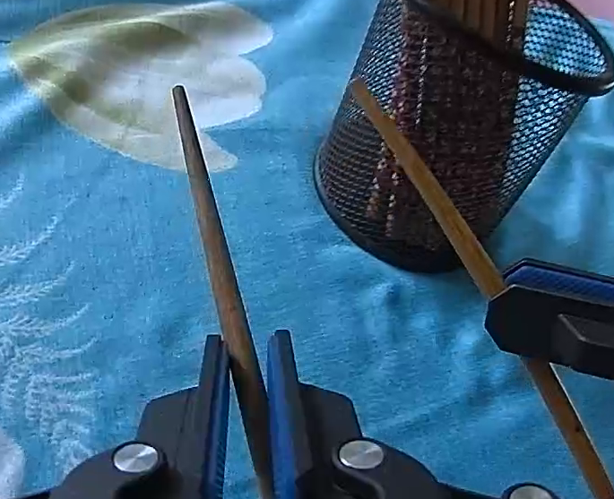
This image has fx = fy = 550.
> How much farther from the viewer is the spot at pixel (x=208, y=80) than the spot at pixel (x=296, y=391), in cm? No need to be exact. Leave out the unit.
14
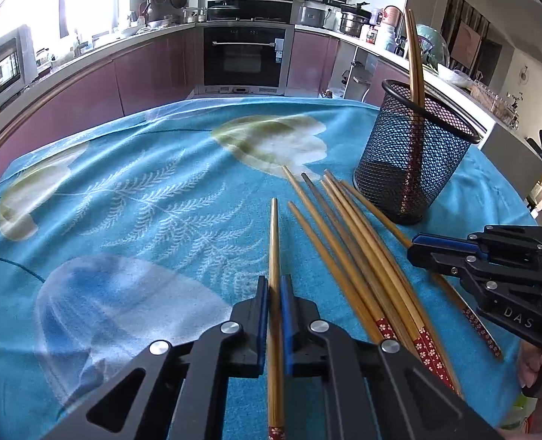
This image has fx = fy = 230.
> How much farther from the viewer is the spot at pixel (x=329, y=50) than the spot at pixel (x=130, y=211), in cm? No need to be exact. Leave out the unit.
152
